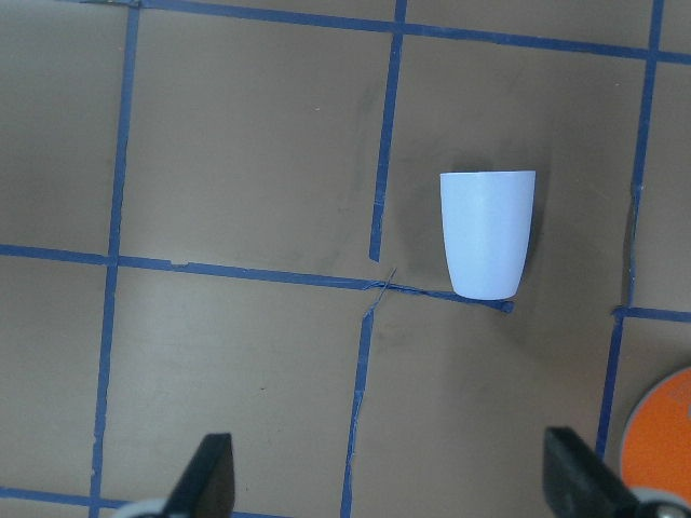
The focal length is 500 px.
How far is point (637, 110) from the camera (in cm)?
46.0
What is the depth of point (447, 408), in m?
0.473
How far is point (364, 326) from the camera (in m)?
0.470
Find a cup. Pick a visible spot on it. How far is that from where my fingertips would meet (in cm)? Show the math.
Where the fingertips would meet: pixel (385, 441), depth ≈ 16.0 cm
Cup: pixel (486, 204), depth ≈ 39.9 cm
Ahead = object depth - fingertip depth = 39.9 - 16.0 = 23.9 cm
Right of the fingertips ≈ 9.9 cm
Down from the fingertips ≈ -10.3 cm
Total distance = sqrt(ahead^2 + right^2 + down^2) = sqrt(23.9^2 + 9.9^2 + (-10.3)^2) = 27.8 cm
